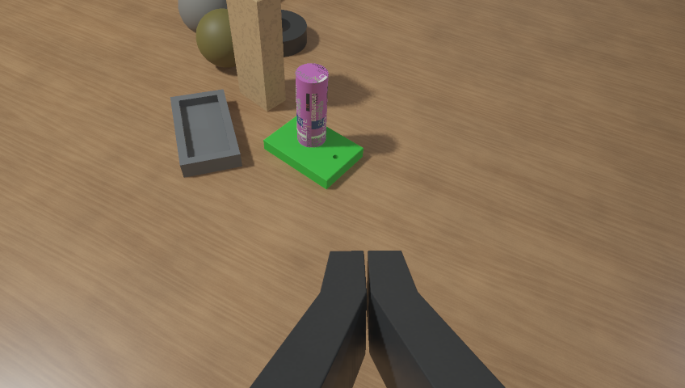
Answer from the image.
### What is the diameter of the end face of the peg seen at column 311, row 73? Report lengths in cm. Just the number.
2.5

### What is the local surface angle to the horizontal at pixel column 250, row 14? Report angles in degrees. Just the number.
90

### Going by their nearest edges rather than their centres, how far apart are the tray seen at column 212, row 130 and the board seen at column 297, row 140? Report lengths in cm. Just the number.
2.2

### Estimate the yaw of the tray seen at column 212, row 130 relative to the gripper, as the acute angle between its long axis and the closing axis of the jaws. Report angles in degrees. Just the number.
72

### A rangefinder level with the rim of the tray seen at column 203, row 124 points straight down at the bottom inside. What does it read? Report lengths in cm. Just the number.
0.8

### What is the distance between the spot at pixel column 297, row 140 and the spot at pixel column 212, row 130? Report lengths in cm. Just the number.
7.9

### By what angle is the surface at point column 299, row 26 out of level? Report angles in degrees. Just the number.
0

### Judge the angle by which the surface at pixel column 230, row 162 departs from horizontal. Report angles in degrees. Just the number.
90

